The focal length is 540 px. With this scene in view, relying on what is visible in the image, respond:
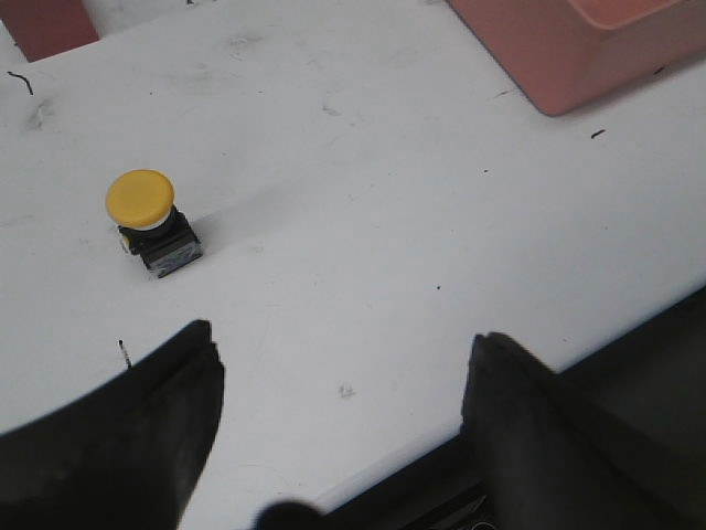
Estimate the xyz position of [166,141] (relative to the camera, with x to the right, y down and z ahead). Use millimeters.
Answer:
(-146, -76, 422)

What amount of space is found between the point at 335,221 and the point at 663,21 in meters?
0.27

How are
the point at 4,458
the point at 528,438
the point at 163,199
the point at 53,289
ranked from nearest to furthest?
the point at 4,458 < the point at 528,438 < the point at 163,199 < the point at 53,289

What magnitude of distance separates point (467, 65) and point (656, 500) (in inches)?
17.61

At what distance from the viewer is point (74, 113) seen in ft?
1.41

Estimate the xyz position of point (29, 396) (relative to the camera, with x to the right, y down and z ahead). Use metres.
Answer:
(-0.197, 0.095, 0.331)

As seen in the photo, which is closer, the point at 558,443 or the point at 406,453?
the point at 558,443

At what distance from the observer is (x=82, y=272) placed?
0.37m

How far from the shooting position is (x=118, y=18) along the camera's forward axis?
1.568 ft

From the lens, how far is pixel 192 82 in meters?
0.45

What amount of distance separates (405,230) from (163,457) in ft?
1.04

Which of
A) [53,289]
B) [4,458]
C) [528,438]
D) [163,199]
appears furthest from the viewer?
[53,289]

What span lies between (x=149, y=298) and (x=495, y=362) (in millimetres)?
308

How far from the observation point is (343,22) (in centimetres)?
48.7

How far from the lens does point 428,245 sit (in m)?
0.39

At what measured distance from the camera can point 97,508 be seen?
0.228 ft

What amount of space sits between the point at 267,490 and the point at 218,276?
0.458 ft

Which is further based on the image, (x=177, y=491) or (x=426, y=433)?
(x=426, y=433)

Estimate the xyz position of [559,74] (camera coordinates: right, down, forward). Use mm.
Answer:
(153, -123, 404)

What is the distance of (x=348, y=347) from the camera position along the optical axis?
1.157 ft

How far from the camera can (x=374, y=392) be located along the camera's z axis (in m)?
0.34

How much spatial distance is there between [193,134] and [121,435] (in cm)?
38.0
